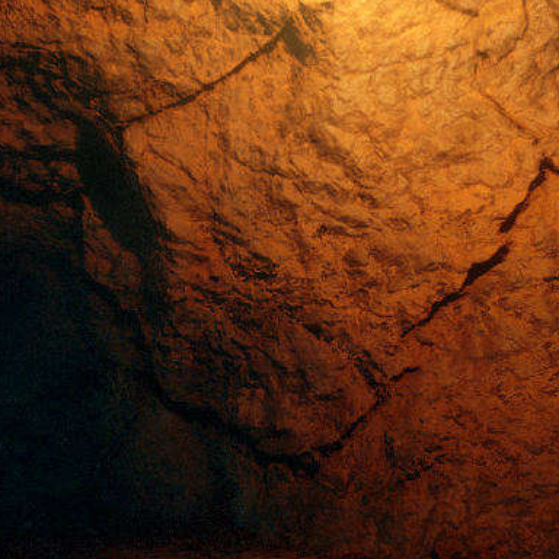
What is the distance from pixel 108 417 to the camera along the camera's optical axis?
4.95m

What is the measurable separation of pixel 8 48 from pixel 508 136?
161 inches

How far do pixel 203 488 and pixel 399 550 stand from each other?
2.16 metres

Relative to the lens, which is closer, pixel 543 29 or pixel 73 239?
pixel 543 29

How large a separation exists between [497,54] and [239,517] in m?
4.40

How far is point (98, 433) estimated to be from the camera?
16.8 feet

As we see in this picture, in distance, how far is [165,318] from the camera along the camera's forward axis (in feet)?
15.6

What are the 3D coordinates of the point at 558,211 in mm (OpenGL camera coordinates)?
(1922, 470, -3461)

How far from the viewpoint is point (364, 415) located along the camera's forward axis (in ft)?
12.2

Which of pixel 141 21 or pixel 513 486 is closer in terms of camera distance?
pixel 513 486

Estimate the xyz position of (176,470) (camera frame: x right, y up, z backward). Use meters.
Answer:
(-1.01, -1.86, -4.45)

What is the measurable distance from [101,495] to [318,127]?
13.7 ft

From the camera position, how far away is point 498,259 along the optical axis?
3540 millimetres

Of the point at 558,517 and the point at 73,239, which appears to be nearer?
the point at 558,517

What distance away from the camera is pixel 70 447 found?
5.08 m

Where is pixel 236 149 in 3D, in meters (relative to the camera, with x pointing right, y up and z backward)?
(-0.44, 1.29, -4.59)

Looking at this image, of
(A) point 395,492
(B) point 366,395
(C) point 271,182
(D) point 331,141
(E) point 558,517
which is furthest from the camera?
(C) point 271,182

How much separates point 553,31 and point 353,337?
9.41 feet

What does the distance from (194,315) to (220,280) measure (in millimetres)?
449

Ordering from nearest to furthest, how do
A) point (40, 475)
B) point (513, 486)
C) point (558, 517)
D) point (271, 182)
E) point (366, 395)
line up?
point (558, 517) < point (513, 486) < point (366, 395) < point (271, 182) < point (40, 475)

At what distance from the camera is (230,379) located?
4625 millimetres

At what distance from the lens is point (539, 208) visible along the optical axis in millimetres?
3512

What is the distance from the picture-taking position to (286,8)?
3918mm
